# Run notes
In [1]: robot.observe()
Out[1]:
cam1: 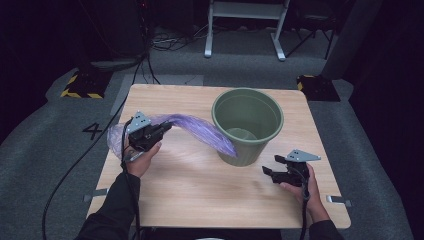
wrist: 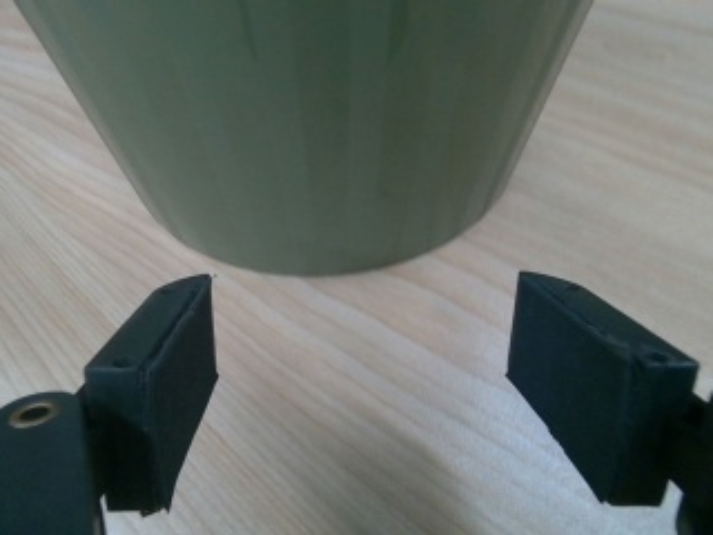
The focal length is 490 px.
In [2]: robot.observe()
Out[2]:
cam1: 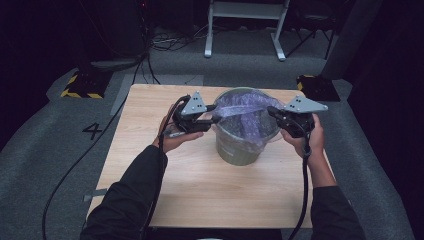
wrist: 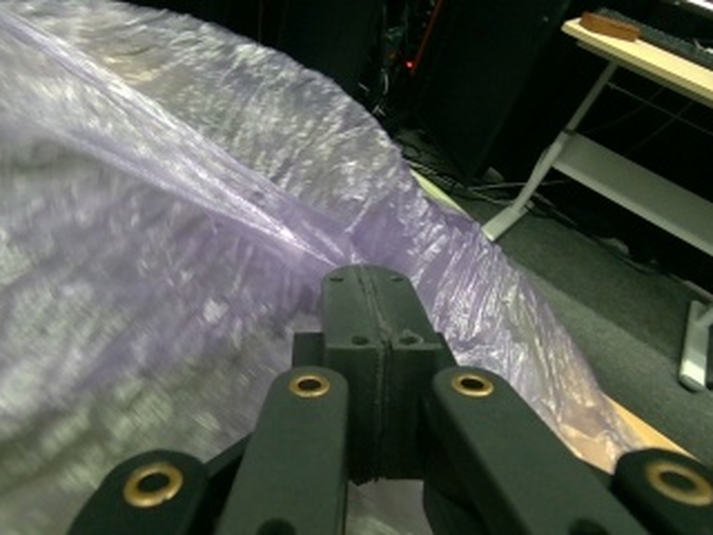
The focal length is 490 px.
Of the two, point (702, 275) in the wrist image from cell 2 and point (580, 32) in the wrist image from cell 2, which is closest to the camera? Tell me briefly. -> Point (580, 32) in the wrist image from cell 2.
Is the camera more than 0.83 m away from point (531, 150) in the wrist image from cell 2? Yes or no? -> yes
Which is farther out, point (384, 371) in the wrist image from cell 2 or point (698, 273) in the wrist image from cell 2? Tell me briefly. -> Point (698, 273) in the wrist image from cell 2.
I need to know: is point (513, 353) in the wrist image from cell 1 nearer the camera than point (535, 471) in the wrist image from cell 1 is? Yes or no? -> yes
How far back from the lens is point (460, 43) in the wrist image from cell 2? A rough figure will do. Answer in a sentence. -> Its depth is about 1.78 m.
